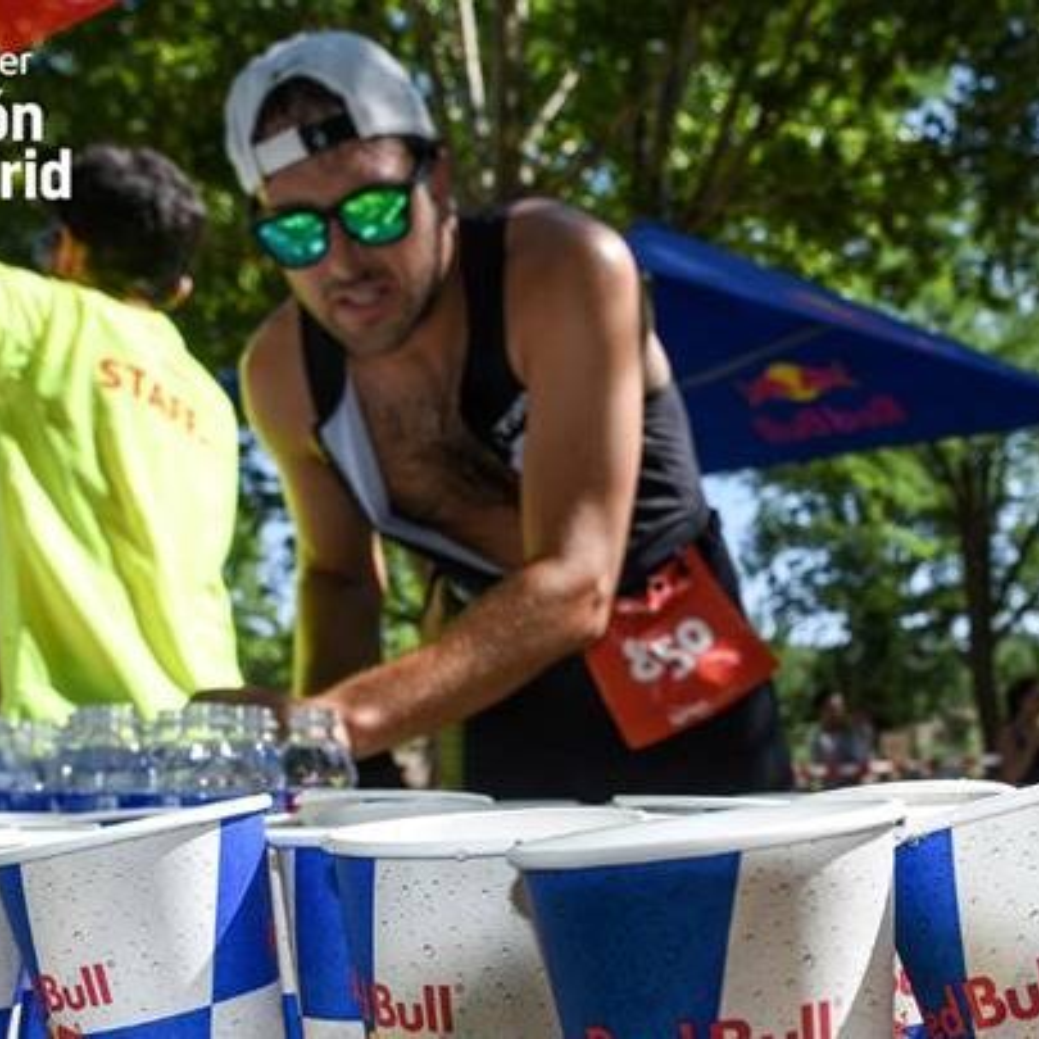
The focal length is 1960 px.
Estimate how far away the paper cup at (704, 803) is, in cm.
133.3
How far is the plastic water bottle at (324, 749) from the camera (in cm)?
209.4
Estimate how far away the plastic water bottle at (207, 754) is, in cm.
203.7
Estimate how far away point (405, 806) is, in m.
1.484
